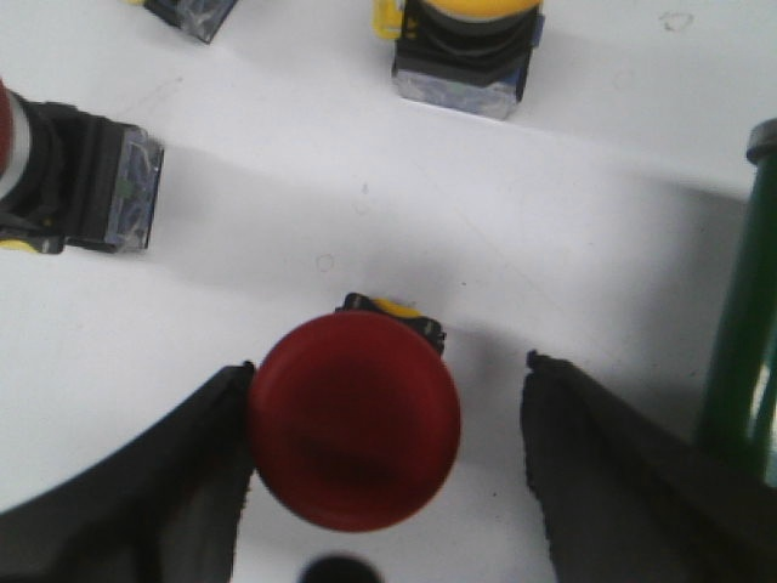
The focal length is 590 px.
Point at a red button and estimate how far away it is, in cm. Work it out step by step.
Position in the image: (355, 418)
Endpoints: (354, 311), (354, 531)
Apparent span = 531 - 311 = 220 px
Physical span ≈ 3.8 cm
Depth = focal length * physical span / apparent span = 590 * 3.8 / 220 = 10.2 cm
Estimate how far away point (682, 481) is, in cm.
7.3
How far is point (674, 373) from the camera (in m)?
0.174
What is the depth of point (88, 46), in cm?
19.2
